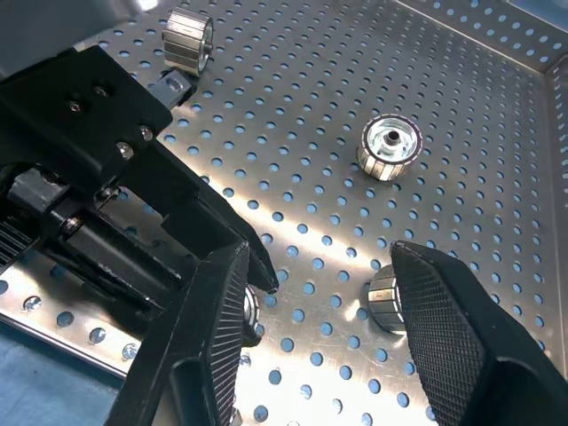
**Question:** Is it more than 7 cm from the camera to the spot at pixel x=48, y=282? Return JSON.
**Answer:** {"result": true}

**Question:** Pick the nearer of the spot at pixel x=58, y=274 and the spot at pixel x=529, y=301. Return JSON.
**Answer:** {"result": "spot at pixel x=58, y=274"}

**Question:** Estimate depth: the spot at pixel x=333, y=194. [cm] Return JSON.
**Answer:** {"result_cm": 25.1}

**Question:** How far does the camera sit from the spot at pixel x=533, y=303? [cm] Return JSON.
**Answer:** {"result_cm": 24.7}

